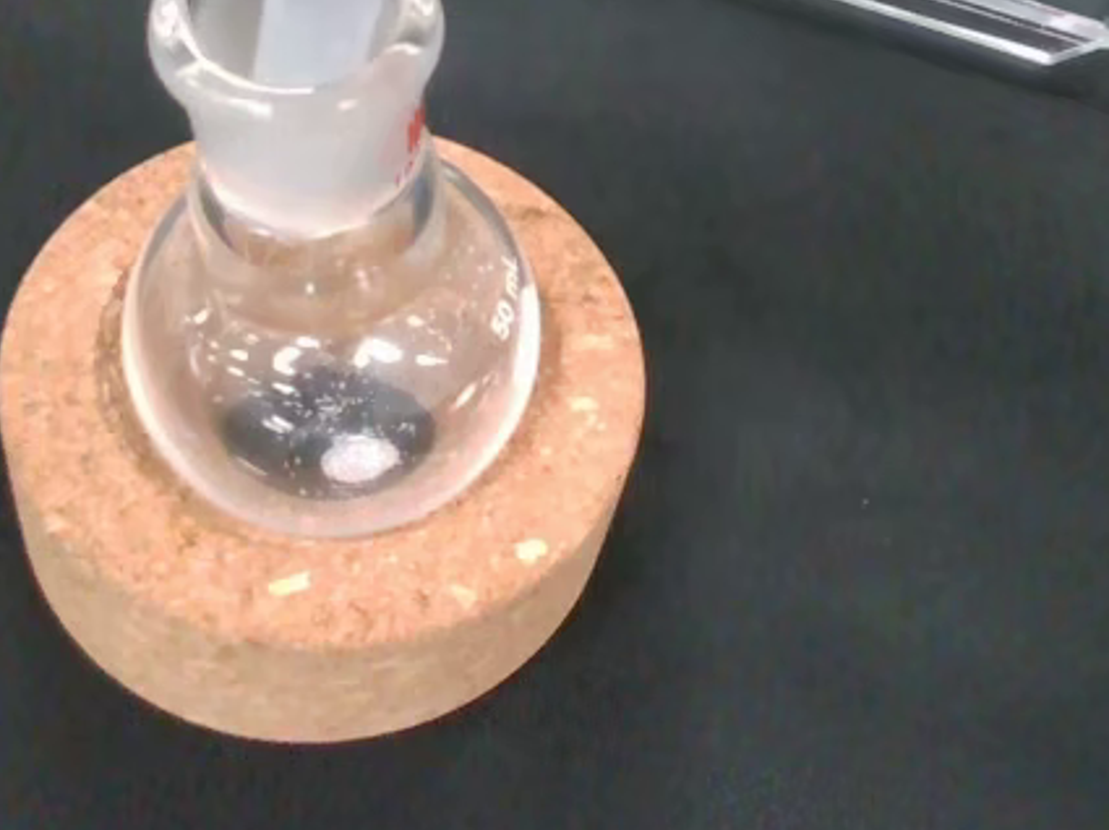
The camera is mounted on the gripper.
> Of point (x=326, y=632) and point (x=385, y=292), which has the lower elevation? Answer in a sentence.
The one that's lower is point (x=326, y=632).
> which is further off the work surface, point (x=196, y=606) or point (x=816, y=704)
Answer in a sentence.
Of point (x=196, y=606) and point (x=816, y=704), point (x=196, y=606) is higher.
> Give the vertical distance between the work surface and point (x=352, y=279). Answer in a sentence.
Relative to the work surface, the height of point (x=352, y=279) is 5.5cm.
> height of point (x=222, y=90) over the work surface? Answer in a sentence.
Measured up from the work surface, point (x=222, y=90) is at 8.3cm.
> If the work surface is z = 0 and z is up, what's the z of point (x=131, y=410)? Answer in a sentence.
Measured up from the work surface, point (x=131, y=410) is at 3.2cm.
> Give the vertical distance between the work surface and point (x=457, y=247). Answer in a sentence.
Relative to the work surface, the height of point (x=457, y=247) is 5.4cm.
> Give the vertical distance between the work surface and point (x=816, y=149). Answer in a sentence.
Measured up from the work surface, point (x=816, y=149) is at 0.0cm.
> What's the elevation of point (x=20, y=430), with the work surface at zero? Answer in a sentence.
Relative to the work surface, the height of point (x=20, y=430) is 3.1cm.
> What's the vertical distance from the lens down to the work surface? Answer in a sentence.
The camera is 19.5cm above the work surface.
